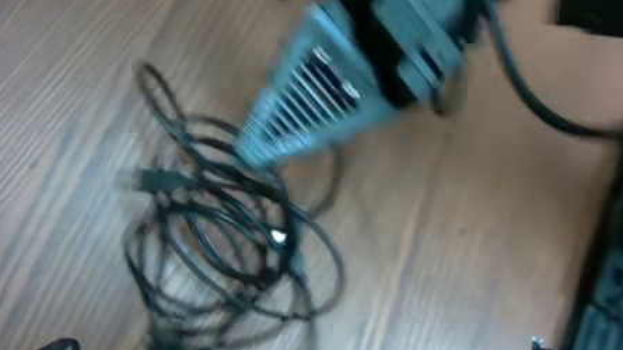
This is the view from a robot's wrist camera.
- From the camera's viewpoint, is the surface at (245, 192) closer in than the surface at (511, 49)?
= Yep.
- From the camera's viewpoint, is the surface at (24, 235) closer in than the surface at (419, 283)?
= Yep.
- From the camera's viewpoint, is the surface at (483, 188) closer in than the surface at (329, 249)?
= Nope.
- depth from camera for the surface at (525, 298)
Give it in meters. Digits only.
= 0.444
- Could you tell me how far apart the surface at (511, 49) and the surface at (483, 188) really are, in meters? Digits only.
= 0.170
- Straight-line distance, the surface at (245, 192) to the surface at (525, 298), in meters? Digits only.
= 0.296
